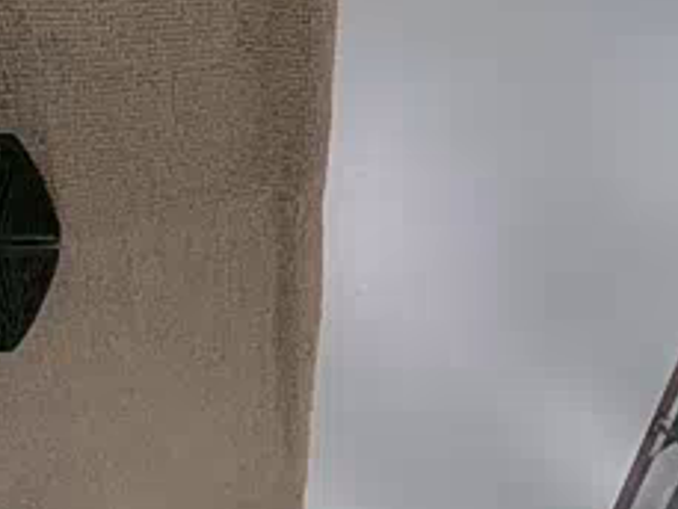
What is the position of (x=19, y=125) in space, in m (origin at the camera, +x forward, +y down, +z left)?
(0.180, -0.038, 0.095)

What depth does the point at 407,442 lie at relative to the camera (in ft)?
1.320

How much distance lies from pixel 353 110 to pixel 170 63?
0.268ft

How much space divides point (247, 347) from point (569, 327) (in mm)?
266

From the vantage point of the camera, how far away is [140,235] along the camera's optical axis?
22.1cm

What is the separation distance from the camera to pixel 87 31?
17.9 centimetres

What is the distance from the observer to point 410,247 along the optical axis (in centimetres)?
31.4

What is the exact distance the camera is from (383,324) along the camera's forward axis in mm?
331

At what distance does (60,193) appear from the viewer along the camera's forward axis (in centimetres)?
19.6

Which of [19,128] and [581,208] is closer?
[19,128]

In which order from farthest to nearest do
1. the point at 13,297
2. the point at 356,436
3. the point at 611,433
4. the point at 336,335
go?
the point at 611,433 → the point at 356,436 → the point at 336,335 → the point at 13,297

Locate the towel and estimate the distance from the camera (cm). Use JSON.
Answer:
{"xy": [164, 232], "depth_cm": 22.6}

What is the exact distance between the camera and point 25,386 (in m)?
0.222

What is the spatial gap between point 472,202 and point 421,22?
104 mm

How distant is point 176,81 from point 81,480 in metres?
0.170

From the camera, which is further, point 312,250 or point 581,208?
point 581,208

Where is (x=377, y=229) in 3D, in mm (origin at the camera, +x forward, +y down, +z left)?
(296, -12, -17)

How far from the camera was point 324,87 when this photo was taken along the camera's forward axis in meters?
0.233
